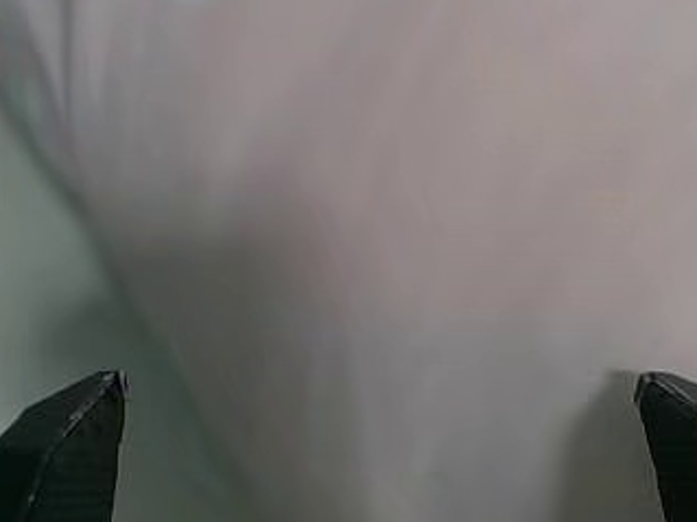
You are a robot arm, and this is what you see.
quick check: point (542, 199) or point (62, 431) closer to cam?
Point (62, 431) is nearer the lens.
Please tell me the depth of point (647, 136) as seen from the camera. Round it.
The camera is 13 cm from point (647, 136).
Give me the range from the camera to point (641, 483). Round it.
12 cm, roughly.
Let me know the depth of point (512, 208). Round it.
Somewhere near 13 cm.
Give me the depth of point (414, 53). Round it.
About 14 cm from the camera.
